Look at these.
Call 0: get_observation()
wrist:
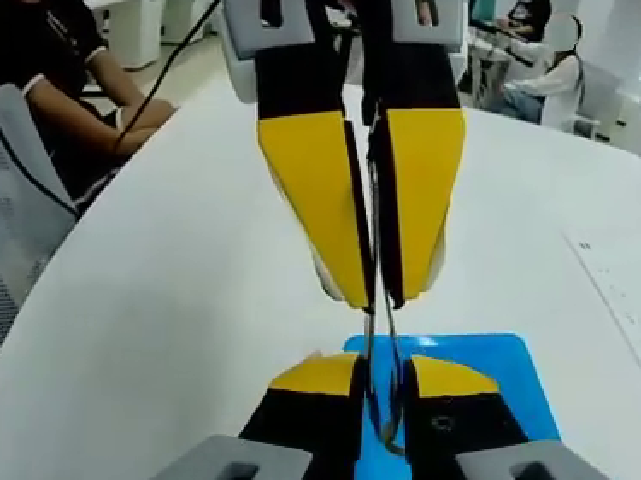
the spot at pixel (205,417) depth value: 8.1in
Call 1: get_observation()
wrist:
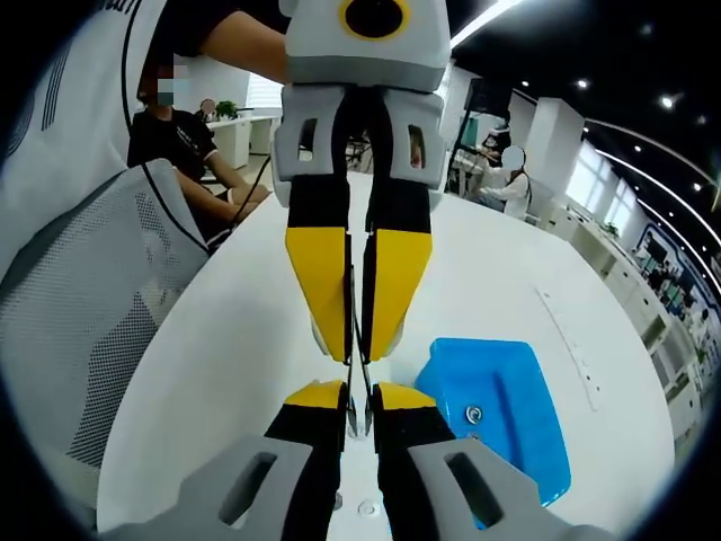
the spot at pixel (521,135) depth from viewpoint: 125.5in
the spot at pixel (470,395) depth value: 7.9in
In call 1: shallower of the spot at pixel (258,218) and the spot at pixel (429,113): The spot at pixel (429,113)
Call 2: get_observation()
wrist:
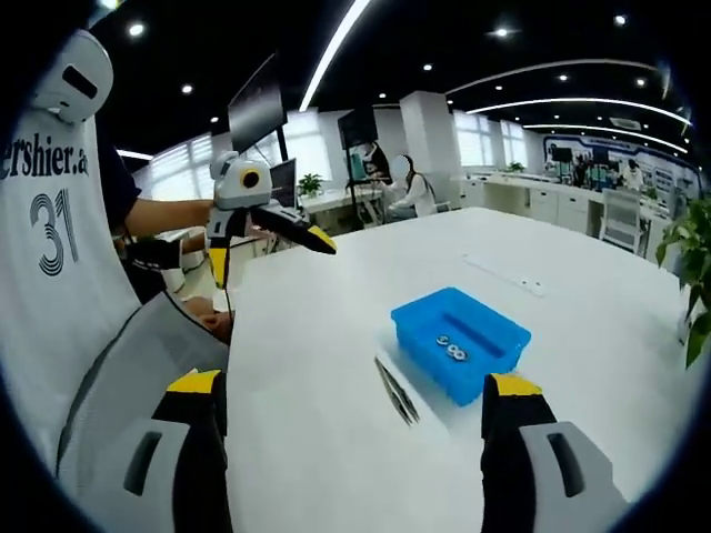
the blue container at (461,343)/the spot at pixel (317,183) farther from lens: The spot at pixel (317,183)
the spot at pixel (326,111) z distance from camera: 152.2in
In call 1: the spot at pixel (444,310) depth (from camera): 11.7in
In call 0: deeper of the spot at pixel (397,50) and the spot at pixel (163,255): The spot at pixel (163,255)
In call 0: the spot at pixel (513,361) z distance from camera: 8.1in
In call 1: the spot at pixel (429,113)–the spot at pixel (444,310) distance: 9.8in
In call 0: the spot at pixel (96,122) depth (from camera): 24.8in
